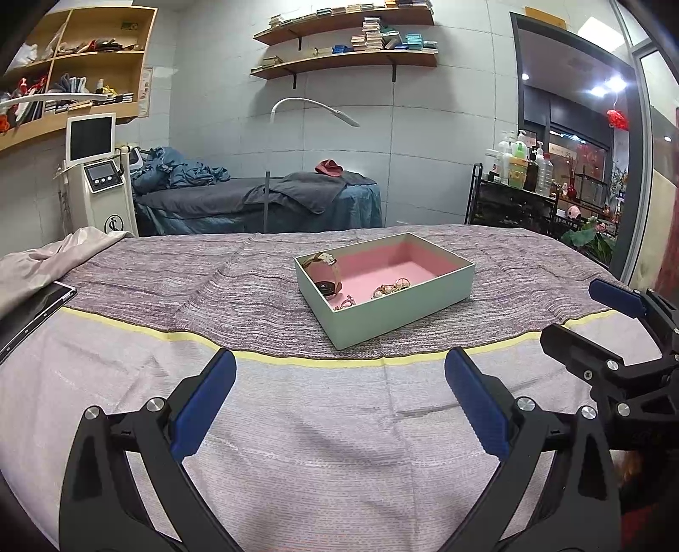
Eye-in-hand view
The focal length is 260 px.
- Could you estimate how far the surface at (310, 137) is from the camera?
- About 155.1 centimetres.
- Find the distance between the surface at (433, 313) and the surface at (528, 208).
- About 84.1 centimetres apart.
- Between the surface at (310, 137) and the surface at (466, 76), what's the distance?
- Close to 106.5 centimetres.
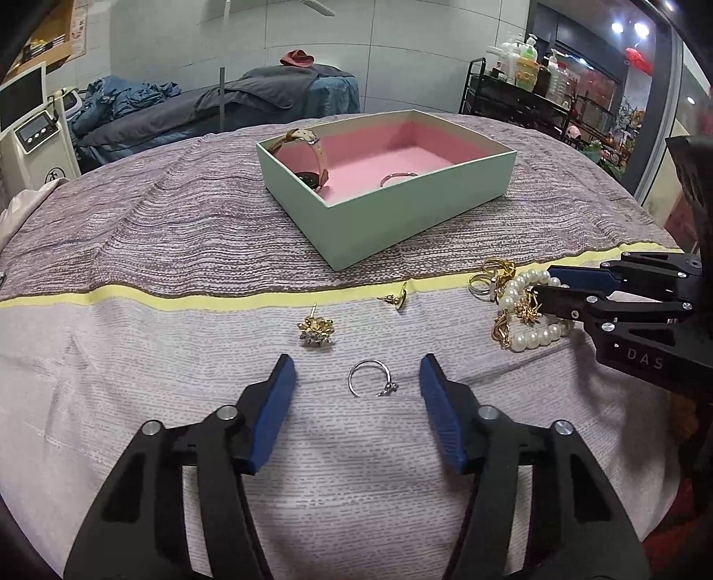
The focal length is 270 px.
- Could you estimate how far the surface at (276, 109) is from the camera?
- About 69.4 centimetres.
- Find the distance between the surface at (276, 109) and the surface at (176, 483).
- About 90.5 centimetres apart.
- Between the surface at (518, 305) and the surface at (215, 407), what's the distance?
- Close to 17.2 centimetres.
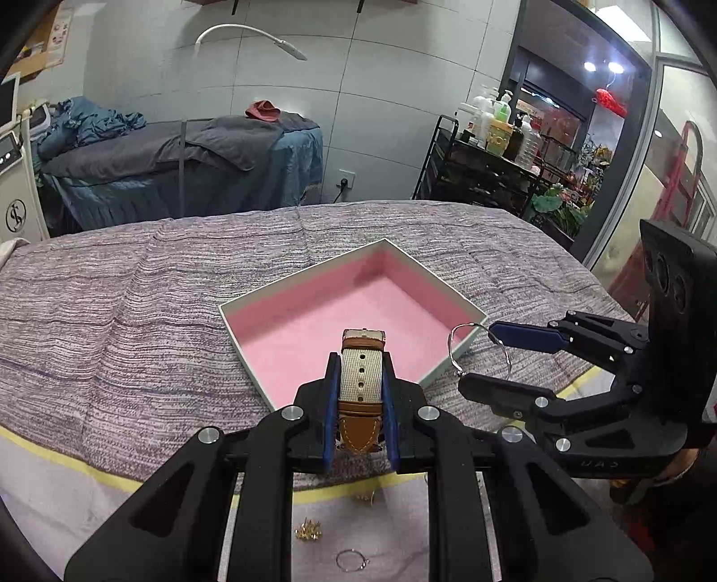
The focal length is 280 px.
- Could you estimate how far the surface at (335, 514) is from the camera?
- About 14.6 centimetres.
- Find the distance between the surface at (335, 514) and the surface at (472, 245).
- About 41.4 centimetres apart.
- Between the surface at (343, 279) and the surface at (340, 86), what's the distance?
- Close to 122.6 centimetres.
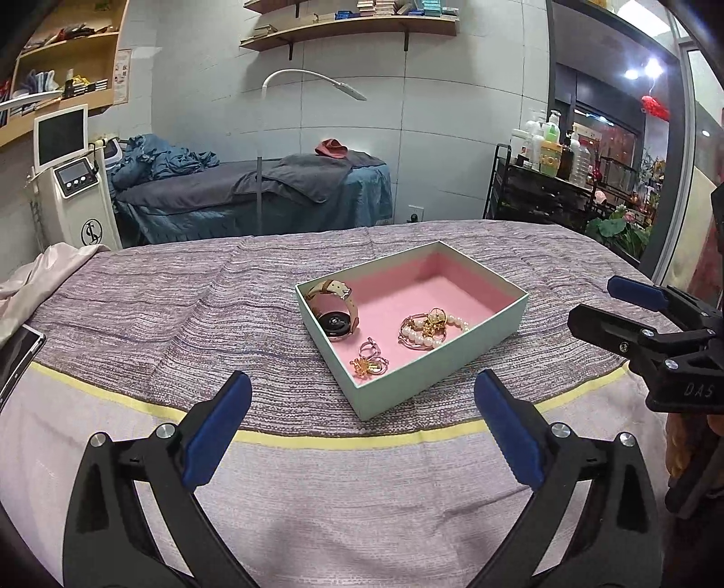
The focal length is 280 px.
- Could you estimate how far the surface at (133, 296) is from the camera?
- About 32.1 centimetres.
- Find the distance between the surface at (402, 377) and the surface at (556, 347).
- About 19.1 centimetres apart.
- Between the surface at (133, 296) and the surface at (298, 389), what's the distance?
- Close to 31.8 centimetres.
